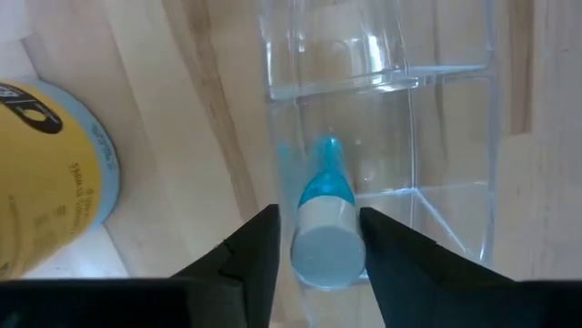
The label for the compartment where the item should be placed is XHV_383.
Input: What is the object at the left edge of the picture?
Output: A rounded yellow object with dark printing.
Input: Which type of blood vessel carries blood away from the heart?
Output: An artery.
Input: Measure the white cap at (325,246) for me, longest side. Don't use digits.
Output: three centimetres
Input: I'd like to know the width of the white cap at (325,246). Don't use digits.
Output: two centimetres
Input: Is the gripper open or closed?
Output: Partly open.
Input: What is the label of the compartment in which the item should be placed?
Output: The compartment label is XHV_383.
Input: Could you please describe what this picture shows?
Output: A dark two-fingered gripper is positioned around the white cap of a small blue bottle in a clear divided tray on a wooden surface, with a rounded yellow object at the left.
